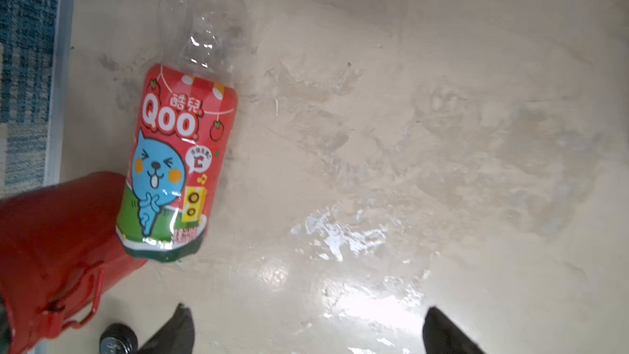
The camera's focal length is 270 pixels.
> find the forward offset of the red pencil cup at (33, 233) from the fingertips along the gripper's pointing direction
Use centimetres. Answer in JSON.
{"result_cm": 5.9}
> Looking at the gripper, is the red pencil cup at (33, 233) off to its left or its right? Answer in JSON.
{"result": "left"}
